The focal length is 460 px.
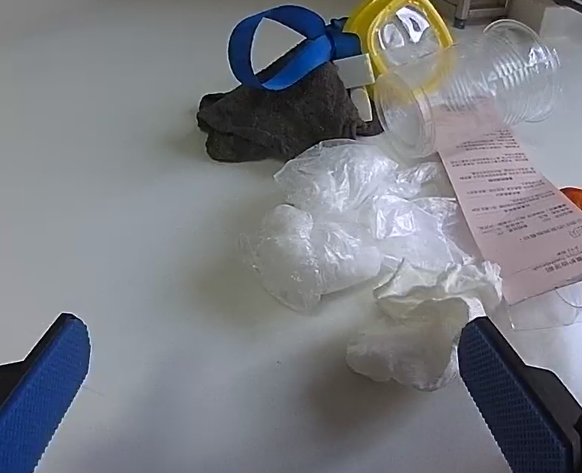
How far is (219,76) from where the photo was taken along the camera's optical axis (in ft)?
1.019

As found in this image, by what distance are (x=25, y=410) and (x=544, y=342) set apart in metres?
0.188

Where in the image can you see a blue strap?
[276,46]

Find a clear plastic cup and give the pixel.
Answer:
(469, 94)

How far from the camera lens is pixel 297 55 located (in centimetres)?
23.0

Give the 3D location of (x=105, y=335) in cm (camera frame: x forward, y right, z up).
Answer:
(16.9, -7.2, -4.0)

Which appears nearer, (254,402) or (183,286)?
(254,402)

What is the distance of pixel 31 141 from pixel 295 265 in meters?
0.197

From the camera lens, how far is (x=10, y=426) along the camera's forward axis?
0.071 m

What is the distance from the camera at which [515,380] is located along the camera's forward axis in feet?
0.279

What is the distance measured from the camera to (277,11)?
0.213 m

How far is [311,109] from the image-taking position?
0.751 ft

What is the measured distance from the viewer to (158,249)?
0.659ft

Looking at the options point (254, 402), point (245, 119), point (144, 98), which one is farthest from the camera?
point (144, 98)

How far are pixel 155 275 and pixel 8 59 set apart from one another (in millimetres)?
298

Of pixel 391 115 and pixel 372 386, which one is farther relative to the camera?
pixel 391 115

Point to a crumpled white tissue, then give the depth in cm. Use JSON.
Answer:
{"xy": [425, 325], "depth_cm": 13.6}

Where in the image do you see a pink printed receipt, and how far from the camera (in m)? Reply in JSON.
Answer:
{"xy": [516, 196], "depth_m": 0.209}

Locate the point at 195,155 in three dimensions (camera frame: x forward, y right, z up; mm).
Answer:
(247, -53, 44)

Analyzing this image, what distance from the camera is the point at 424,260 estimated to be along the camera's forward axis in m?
0.177

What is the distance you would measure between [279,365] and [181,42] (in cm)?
28.9

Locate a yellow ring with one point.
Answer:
(401, 32)

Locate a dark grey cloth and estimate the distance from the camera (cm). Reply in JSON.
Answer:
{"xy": [276, 123], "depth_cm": 23.1}
